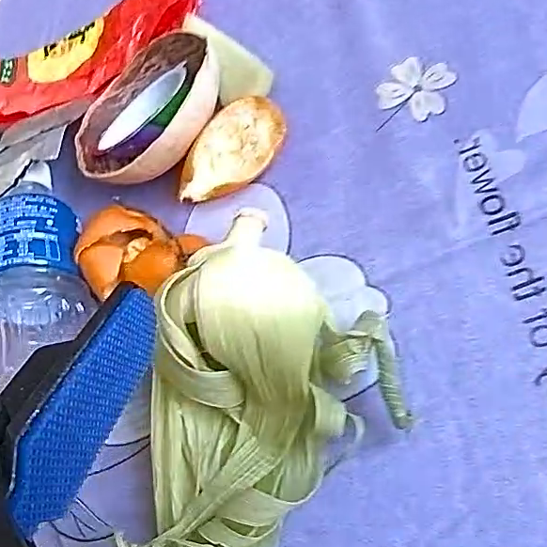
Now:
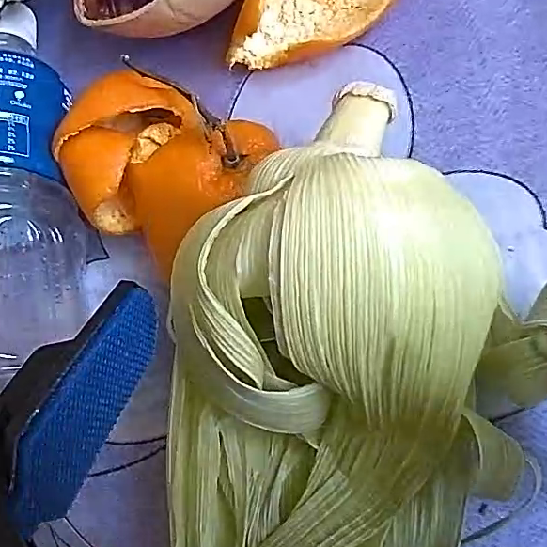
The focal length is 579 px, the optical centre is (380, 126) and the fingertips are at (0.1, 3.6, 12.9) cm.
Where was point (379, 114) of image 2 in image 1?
[257, 225]
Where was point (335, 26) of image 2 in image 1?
[243, 171]
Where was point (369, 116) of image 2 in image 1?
[250, 227]
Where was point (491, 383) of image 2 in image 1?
[330, 372]
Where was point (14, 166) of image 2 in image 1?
[51, 267]
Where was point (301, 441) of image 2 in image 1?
[229, 417]
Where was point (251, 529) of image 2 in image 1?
[202, 477]
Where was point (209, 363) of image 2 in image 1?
[171, 360]
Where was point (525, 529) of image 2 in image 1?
[368, 470]
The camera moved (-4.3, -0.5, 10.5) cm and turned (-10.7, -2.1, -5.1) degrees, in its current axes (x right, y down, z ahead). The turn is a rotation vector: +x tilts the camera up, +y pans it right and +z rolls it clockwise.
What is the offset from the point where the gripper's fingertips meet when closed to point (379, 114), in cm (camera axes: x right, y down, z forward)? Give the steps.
Same point in image 1: (257, 225)
Lens distortion: small
Without the rotation = (257, 225) rotated by (10.7, 2.1, 5.1) degrees = (277, 106)
Parallax in x = 277 - 379 = -102 px
Pixels from centre = 277 - 380 = -103 px
Depth = (focal length * move right - pixels from centre * move ahead) / parallax = (579 * (-4.3) - (-103) * 10.5) / (-102) = (-2489.7 - (-1081.5)) / (-102) = -1408.2 / (-102) = 13.8 cm
Right of the camera = (x - centre x) * depth / focal length = (379 - 380) * 13.8 / 579 = 0.0 cm
Down from the camera = (y - centre y) * depth / focal length = (114 - 126) * 13.8 / 579 = -0.3 cm
Offset = (right, down, depth) - fingertips = (0.0, -0.3, 13.8) - (0.1, 3.6, 12.9) = (-0.1, -3.9, 0.9) cm
Between the fingers? no
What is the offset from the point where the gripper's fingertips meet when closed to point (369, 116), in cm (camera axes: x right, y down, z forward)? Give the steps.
Same point in image 1: (250, 227)
Lens distortion: small
Without the rotation = (250, 227) rotated by (10.7, 2.1, 5.1) degrees = (270, 107)
Parallax in x = 270 - 369 = -99 px
Pixels from centre = 270 - 380 = -110 px
Depth = (focal length * move right - pixels from centre * move ahead) / parallax = (579 * (-4.3) - (-110) * 10.5) / (-99) = (-2489.7 - (-1155)) / (-99) = -1334.7 / (-99) = 13.5 cm
Right of the camera = (x - centre x) * depth / focal length = (369 - 380) * 13.5 / 579 = -0.3 cm
Down from the camera = (y - centre y) * depth / focal length = (116 - 126) * 13.5 / 579 = -0.2 cm
Offset = (right, down, depth) - fingertips = (-0.3, -0.2, 13.5) - (0.1, 3.6, 12.9) = (-0.4, -3.8, 0.6) cm
Between the fingers? no
